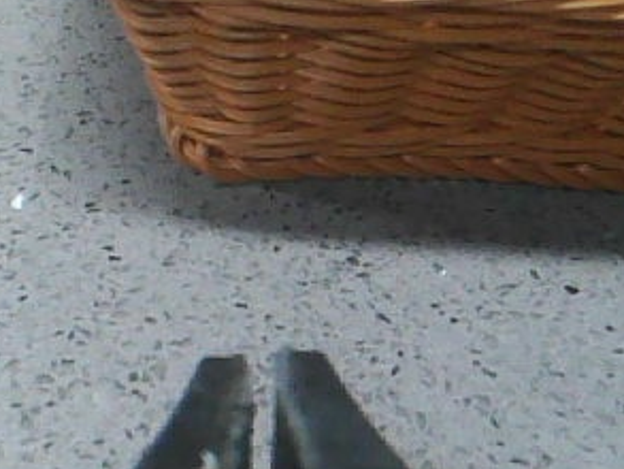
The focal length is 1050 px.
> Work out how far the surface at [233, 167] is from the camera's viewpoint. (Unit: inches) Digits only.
8.5
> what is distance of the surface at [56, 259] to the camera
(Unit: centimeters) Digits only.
19.4
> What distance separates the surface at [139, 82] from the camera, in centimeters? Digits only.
24.7
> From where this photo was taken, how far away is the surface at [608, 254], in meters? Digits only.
0.224
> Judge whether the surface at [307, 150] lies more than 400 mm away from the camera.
no
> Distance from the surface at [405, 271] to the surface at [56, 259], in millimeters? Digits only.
68
